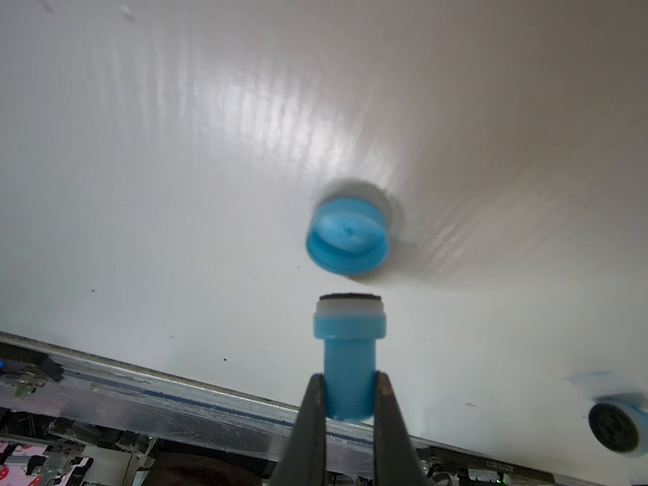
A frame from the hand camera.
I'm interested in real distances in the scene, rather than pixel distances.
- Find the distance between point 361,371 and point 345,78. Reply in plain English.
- About 7.2 centimeters.
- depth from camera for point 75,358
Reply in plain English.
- The depth is 25.4 centimeters.
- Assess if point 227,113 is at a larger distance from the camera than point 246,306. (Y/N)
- N
